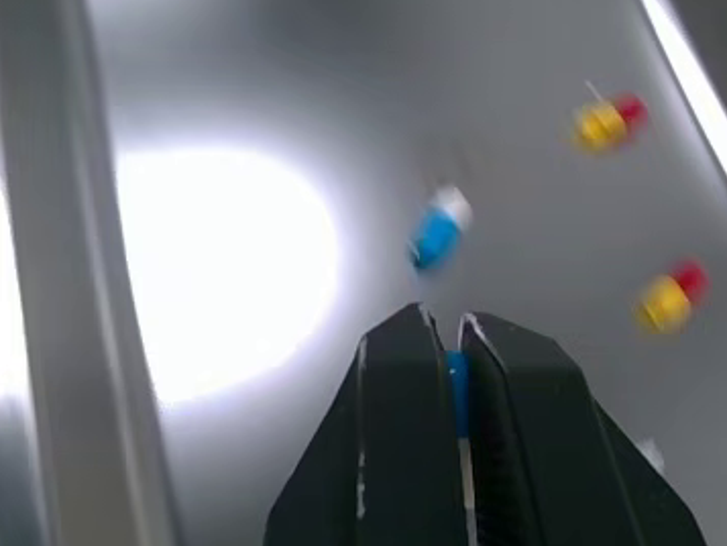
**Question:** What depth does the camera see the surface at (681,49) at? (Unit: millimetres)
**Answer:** Roughly 228 mm.

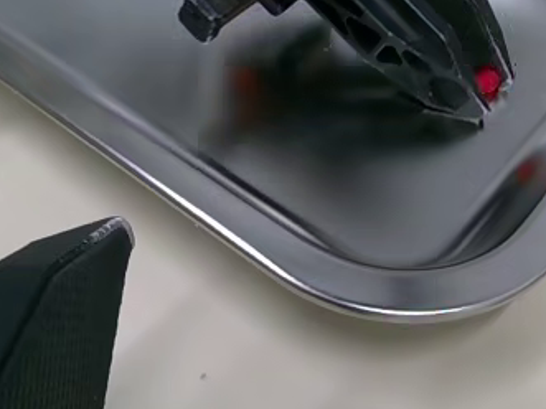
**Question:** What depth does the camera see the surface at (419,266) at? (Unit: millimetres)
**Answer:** Roughly 171 mm.

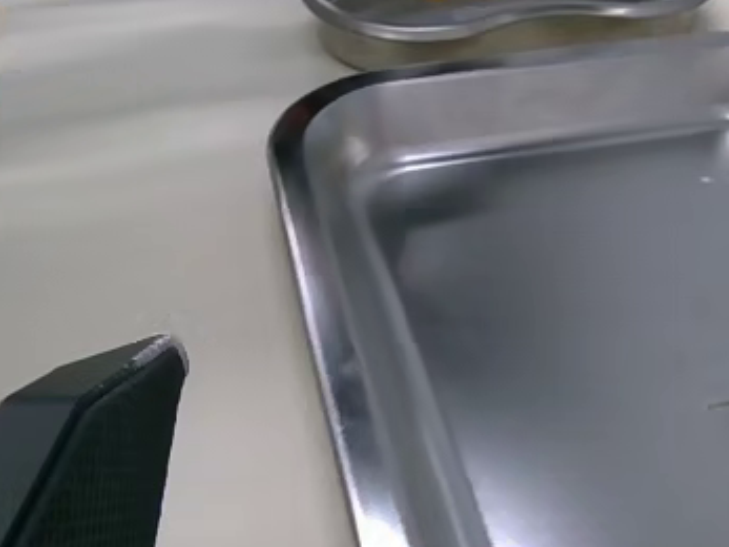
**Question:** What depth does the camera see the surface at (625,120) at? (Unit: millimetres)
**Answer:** Roughly 297 mm.

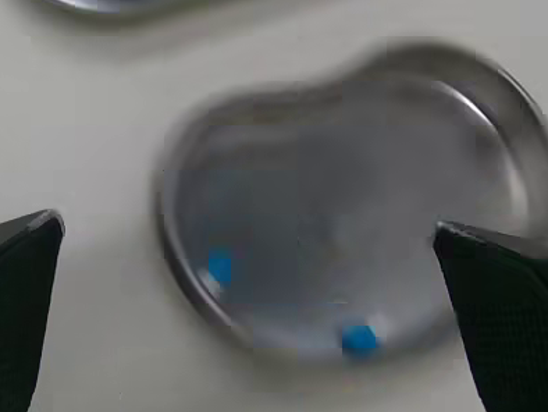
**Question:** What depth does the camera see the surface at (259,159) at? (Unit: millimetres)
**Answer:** Roughly 218 mm.

